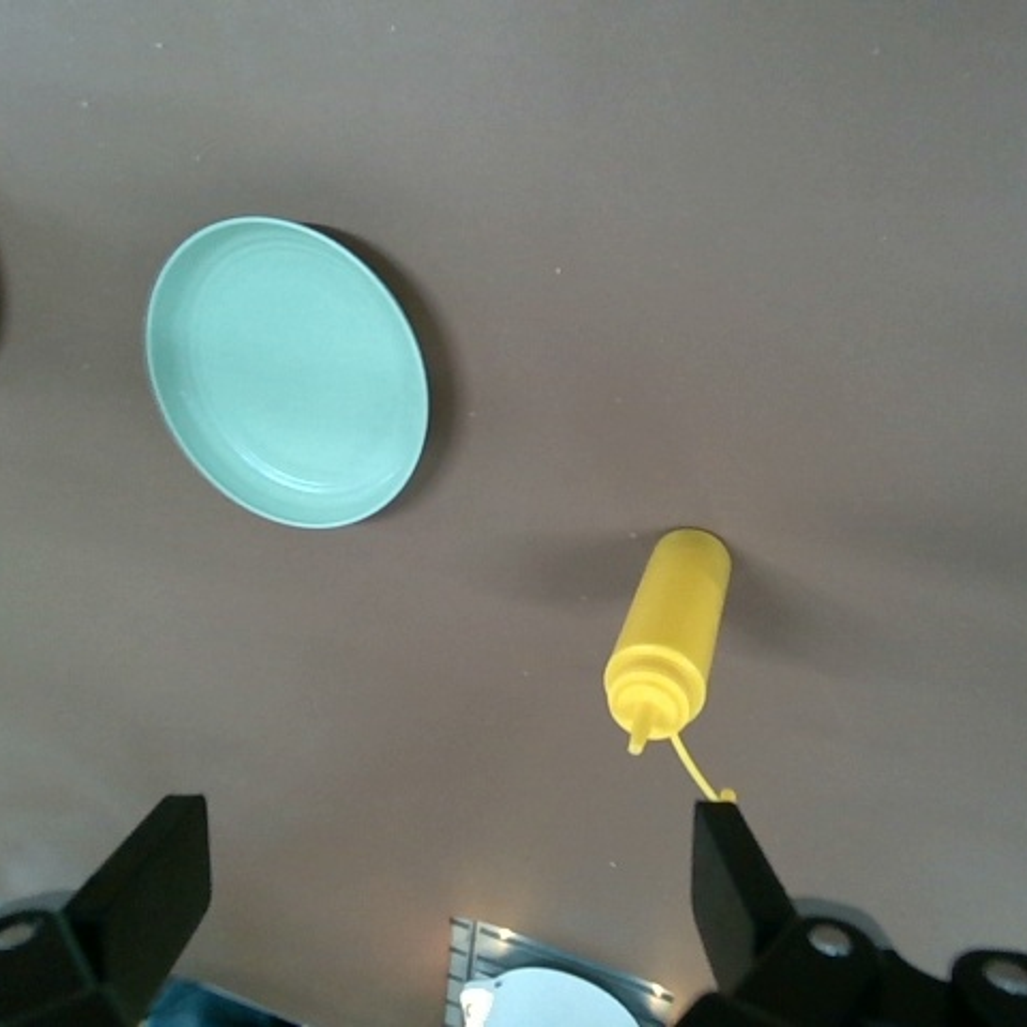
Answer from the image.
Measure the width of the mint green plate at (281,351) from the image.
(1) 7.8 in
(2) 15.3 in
(1) 7.8 in
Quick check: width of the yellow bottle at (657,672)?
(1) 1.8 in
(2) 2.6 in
(1) 1.8 in
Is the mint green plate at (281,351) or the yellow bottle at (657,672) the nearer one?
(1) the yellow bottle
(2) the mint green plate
(1) the yellow bottle
